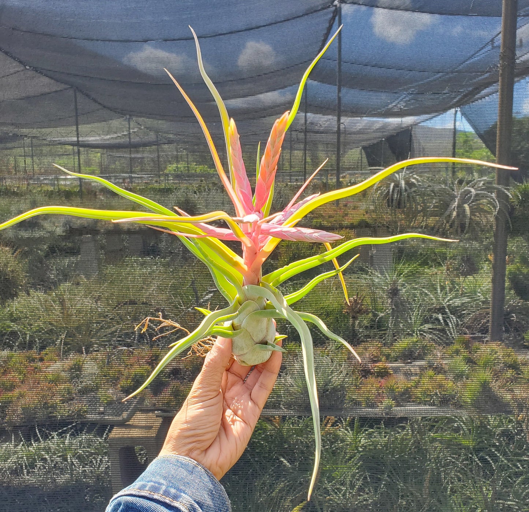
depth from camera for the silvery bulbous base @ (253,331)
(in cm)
50.6 cm
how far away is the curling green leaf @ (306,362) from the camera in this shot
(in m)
0.421 m
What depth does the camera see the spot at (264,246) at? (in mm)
508 mm
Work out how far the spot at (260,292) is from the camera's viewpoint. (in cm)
47.8 cm
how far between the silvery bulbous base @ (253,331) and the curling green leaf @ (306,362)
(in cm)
10.2 cm
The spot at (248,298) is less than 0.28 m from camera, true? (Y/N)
N
